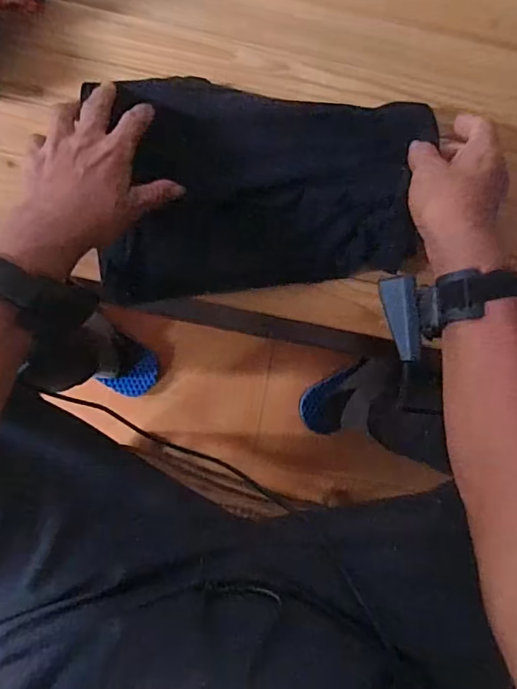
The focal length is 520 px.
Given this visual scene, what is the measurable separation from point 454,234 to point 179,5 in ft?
1.095

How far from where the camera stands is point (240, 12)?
48.0cm

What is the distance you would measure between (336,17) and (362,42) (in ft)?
0.112

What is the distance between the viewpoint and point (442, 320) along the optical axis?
375 mm

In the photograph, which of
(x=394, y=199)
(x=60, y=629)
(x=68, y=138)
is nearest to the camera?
(x=60, y=629)

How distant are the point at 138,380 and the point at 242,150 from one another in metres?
0.441

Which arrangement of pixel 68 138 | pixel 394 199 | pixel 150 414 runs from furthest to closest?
pixel 150 414 → pixel 394 199 → pixel 68 138

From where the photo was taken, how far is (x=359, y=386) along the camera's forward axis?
2.543ft

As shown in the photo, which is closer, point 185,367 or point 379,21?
point 379,21

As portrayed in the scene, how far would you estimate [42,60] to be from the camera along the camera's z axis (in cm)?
45.6

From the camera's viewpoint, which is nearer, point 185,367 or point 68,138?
point 68,138

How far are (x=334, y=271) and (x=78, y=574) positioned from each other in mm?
328

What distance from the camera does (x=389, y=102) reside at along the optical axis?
1.533 ft

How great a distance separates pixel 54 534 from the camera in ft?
1.322

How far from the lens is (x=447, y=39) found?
48.6 cm

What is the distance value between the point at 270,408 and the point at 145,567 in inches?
17.40

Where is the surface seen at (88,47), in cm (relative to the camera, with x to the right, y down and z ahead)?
(-15.1, -26.4, 45.8)

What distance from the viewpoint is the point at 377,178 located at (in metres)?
0.456

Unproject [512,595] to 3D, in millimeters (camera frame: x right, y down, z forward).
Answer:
(142, 141, 289)

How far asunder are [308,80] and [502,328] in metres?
0.287

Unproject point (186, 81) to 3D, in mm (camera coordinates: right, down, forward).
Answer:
(-65, -237, 465)

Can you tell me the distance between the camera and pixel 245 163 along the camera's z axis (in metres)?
0.467

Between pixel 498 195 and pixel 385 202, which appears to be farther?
pixel 385 202
